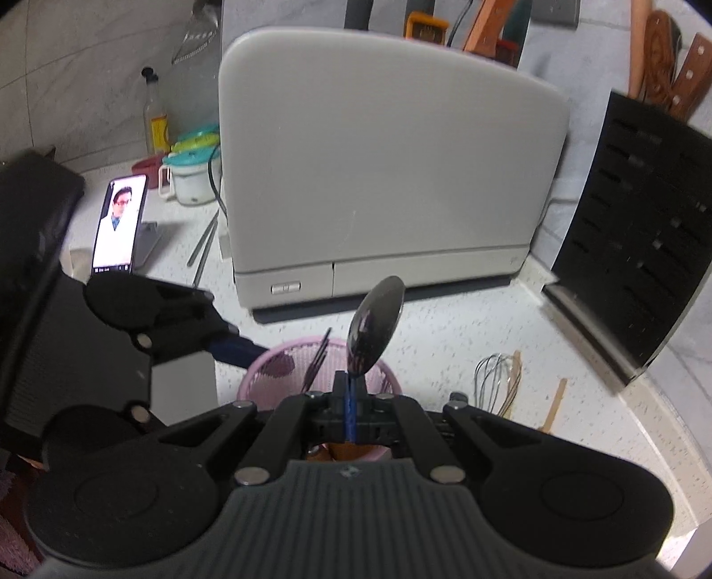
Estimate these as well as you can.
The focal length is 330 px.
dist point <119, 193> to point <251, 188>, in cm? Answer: 29.3 cm
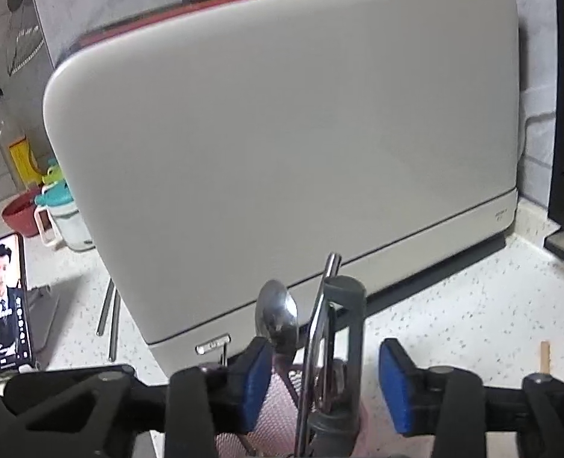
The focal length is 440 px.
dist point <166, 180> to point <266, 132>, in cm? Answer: 7.0 cm
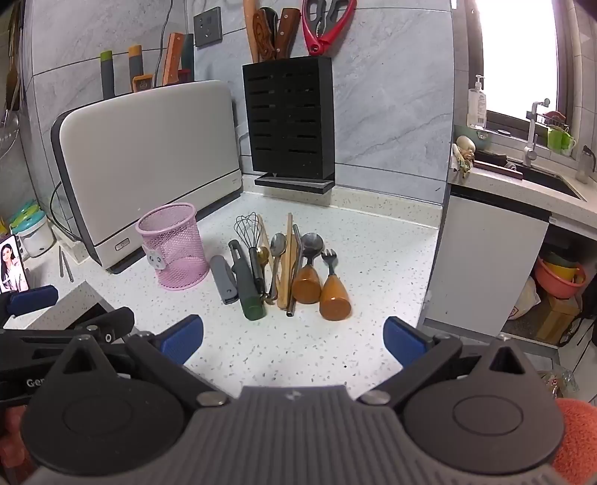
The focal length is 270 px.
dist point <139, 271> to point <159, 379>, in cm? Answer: 40.5 cm
